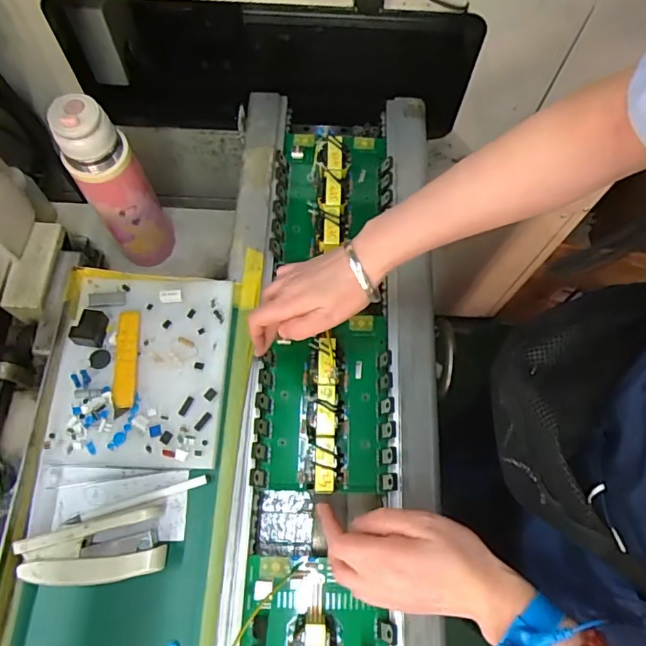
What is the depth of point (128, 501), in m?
0.447
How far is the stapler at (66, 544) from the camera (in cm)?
42.8
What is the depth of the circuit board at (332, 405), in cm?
48.0
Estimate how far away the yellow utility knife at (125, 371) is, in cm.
49.1
